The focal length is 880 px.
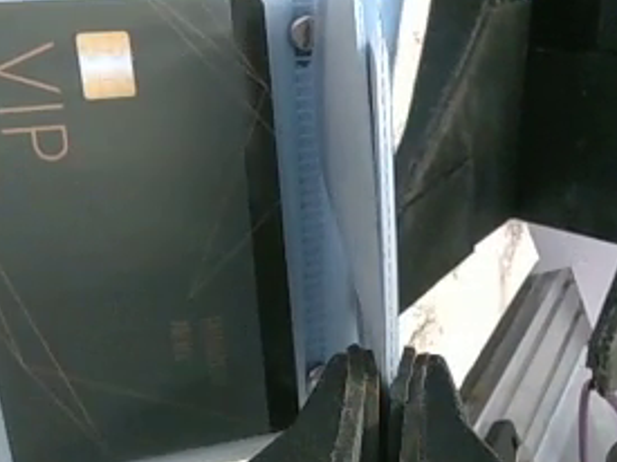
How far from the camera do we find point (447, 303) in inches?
20.69

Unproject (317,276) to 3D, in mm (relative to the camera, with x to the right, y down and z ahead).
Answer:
(2, 9, 165)

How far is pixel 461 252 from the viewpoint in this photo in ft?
0.739

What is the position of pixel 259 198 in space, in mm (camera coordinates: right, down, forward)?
(-8, -6, 163)

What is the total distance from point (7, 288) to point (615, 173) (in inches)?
6.03

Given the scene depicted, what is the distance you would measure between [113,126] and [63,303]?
0.103ft

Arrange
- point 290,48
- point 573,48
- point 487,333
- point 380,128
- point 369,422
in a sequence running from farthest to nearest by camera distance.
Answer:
point 487,333, point 573,48, point 290,48, point 380,128, point 369,422

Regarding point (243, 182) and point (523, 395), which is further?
point (523, 395)

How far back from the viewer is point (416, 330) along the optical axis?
48.5 cm

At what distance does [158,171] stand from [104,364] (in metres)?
0.036

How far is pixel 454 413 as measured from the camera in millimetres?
109

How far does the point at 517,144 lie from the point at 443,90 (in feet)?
0.150

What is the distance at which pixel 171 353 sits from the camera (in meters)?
0.164

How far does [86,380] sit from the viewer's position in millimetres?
162

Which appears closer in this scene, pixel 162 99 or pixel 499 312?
pixel 162 99

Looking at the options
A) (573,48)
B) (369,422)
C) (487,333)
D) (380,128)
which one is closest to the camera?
(369,422)

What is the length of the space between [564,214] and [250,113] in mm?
115

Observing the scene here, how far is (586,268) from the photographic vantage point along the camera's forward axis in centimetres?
70.5

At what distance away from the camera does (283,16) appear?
160 millimetres

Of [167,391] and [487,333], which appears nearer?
[167,391]

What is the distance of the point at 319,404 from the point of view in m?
0.114

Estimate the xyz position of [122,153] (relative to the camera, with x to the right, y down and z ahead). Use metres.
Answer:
(-0.031, -0.013, 0.154)

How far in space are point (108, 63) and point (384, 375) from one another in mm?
70
